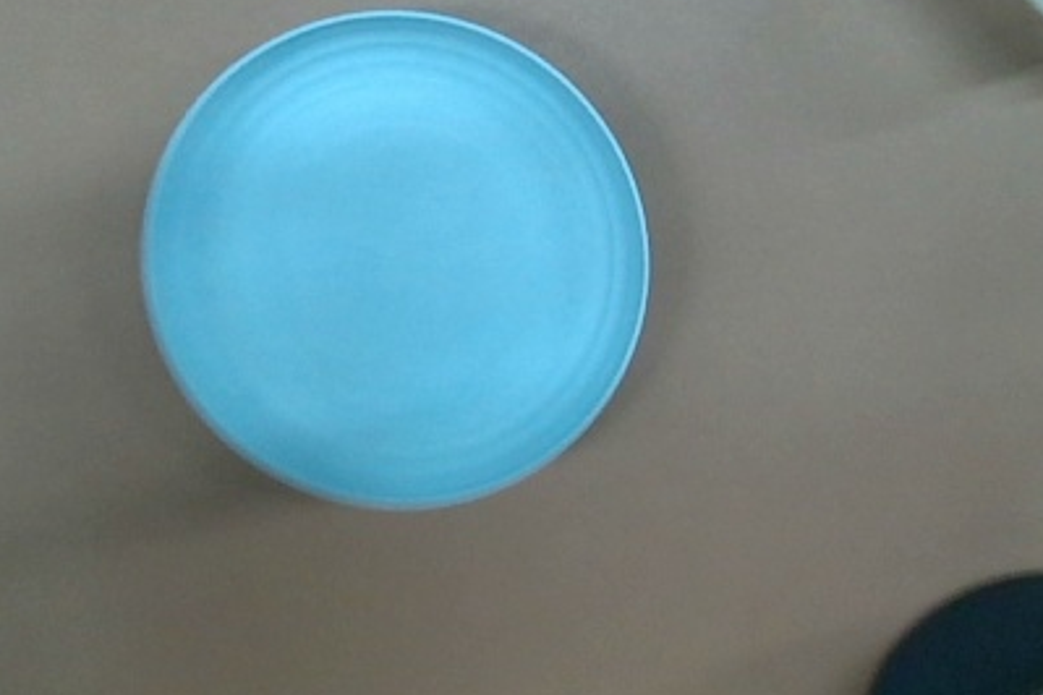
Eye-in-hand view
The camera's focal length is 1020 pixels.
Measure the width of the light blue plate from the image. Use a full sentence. Measured across, the light blue plate comes to 201 millimetres.
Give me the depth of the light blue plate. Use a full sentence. The image puts the light blue plate at a depth of 412 millimetres.
